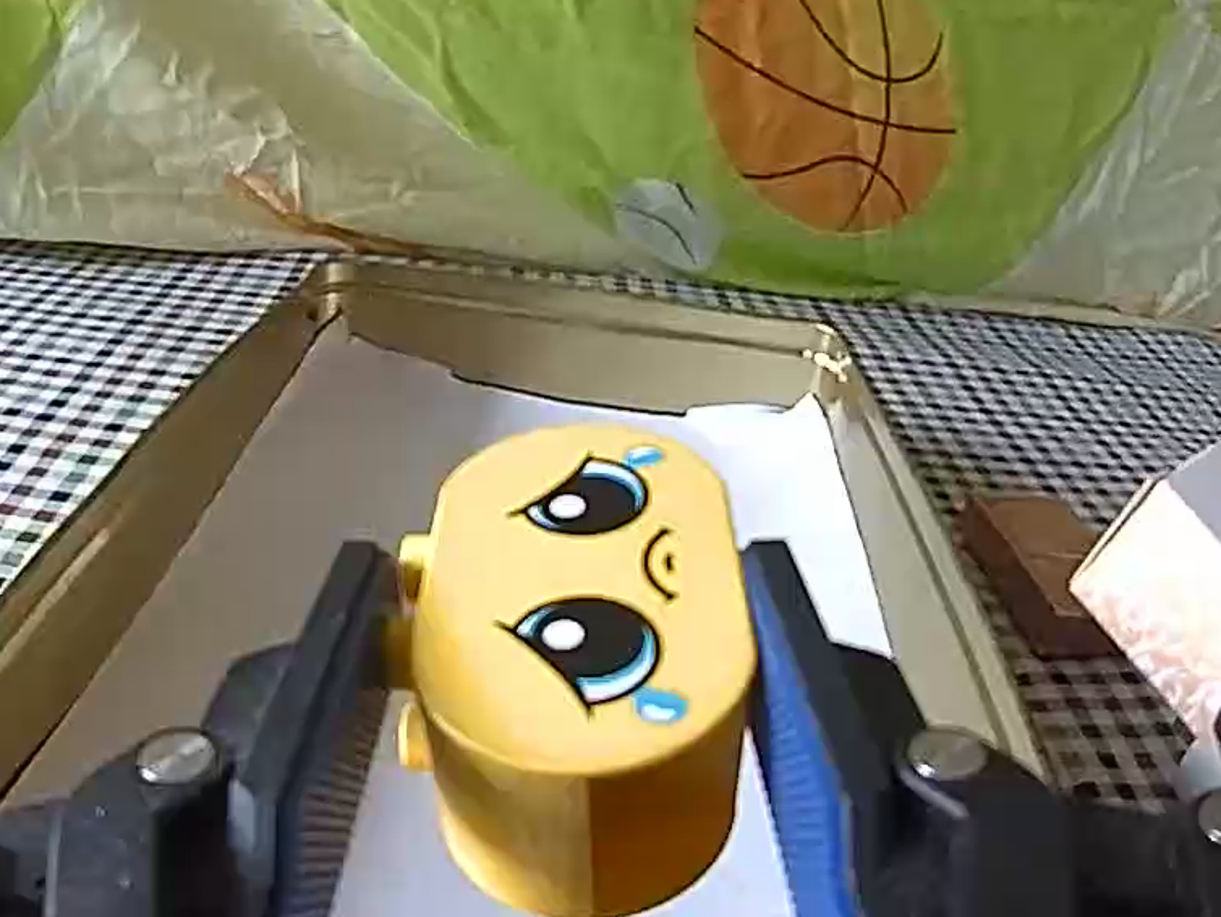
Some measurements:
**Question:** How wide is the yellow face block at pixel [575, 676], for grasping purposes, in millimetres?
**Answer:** 37 millimetres

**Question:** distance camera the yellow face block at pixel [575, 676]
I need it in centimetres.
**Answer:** 9.8 centimetres

